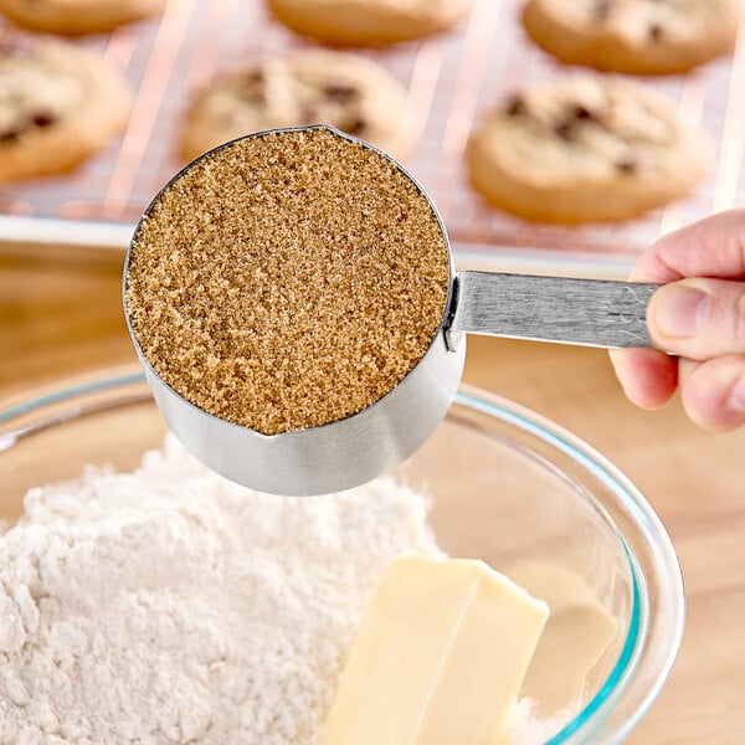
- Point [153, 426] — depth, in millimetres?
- 563mm
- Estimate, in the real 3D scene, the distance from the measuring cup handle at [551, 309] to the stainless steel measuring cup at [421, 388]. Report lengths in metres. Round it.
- 0.04m
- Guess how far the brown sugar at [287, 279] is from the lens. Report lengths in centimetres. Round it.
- 46cm
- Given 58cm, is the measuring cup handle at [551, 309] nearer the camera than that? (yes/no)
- yes
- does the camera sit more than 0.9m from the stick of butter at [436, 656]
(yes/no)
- no
